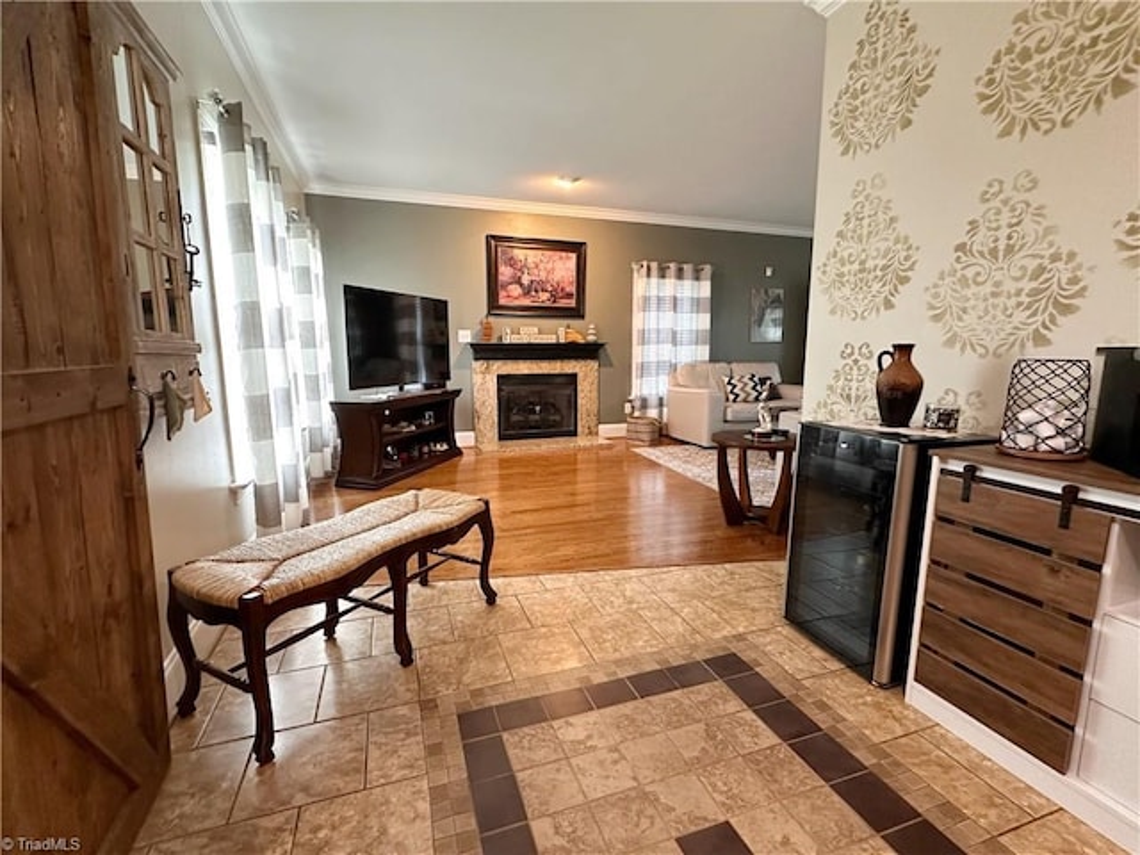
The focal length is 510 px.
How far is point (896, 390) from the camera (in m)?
1.724
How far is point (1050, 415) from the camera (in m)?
1.335
